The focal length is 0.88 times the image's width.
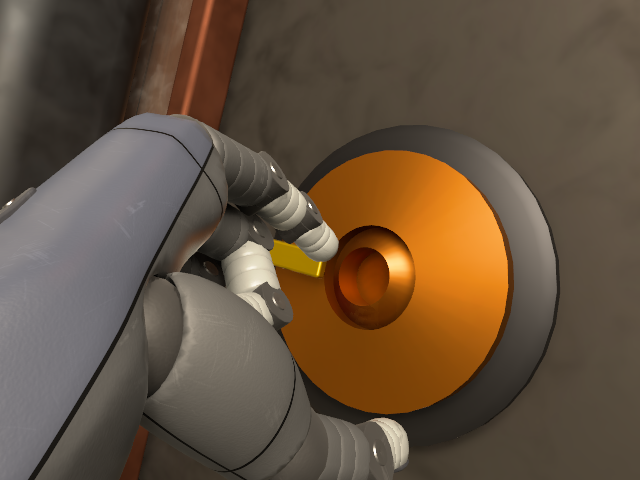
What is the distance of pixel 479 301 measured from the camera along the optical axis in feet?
1.431

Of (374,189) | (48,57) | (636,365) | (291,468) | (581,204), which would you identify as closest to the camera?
(291,468)

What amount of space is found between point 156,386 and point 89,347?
0.068 ft

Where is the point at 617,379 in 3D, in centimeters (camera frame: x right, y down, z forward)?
(21.7, 10.2, 41.0)

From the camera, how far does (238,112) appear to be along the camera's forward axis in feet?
2.196

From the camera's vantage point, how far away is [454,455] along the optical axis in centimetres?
47.1

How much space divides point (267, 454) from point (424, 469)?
0.417 meters

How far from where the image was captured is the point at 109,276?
0.088 metres

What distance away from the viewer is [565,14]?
46.5 cm

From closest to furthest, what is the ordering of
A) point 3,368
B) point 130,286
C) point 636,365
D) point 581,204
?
point 3,368
point 130,286
point 636,365
point 581,204

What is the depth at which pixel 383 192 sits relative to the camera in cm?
49.2

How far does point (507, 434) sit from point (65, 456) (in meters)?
0.438

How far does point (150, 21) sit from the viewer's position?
77.1 cm

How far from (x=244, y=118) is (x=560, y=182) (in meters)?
0.365

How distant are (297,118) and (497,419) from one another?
1.188ft

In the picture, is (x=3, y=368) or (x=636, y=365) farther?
(x=636, y=365)

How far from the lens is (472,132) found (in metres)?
0.498

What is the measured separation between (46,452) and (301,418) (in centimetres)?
5.6

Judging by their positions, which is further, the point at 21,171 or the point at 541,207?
the point at 21,171

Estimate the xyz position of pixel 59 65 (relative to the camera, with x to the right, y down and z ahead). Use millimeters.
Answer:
(-300, -201, 649)

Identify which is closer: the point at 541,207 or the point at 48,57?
the point at 541,207

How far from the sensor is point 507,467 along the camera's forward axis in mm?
446

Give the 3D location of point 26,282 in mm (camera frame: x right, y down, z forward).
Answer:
(-41, 6, 78)
